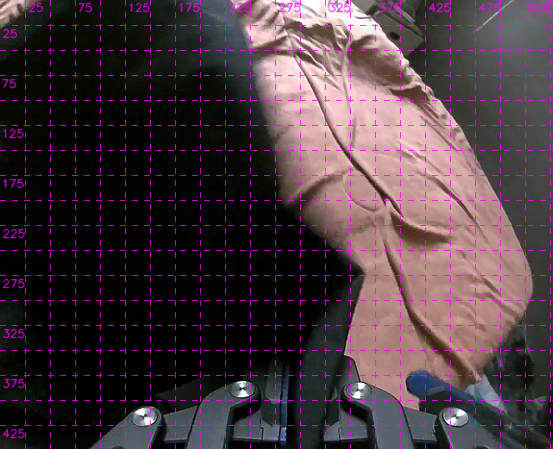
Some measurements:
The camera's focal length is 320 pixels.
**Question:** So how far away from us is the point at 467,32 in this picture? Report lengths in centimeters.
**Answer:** 109.6 cm

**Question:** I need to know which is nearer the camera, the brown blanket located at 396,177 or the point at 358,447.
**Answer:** the point at 358,447

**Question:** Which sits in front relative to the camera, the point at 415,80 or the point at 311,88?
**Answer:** the point at 311,88

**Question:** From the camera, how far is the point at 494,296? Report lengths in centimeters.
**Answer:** 37.4 cm

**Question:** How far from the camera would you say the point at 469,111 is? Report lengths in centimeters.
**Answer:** 117.4 cm

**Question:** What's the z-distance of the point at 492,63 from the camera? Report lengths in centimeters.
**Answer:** 103.6 cm

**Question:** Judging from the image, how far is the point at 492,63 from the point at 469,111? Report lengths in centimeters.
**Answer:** 27.7 cm

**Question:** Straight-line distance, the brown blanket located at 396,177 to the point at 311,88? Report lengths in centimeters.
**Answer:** 15.4 cm

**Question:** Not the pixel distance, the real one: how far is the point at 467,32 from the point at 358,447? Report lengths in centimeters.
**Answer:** 168.5 cm

